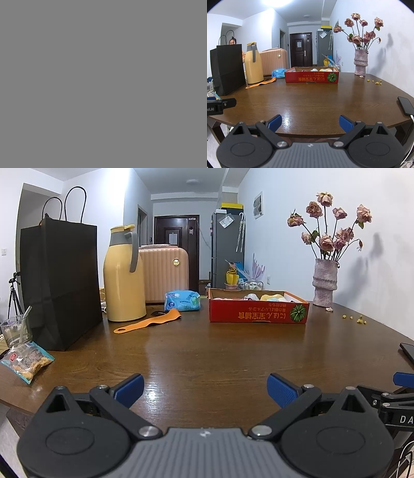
The depth of the glossy brown wooden table at (x=310, y=98) is 15in.
Going straight from the glossy brown wooden table at (x=310, y=98) to the vase at (x=361, y=63) covers 25in.
Relative to the camera, the surface at (x=310, y=19) sits at a depth of 141in.
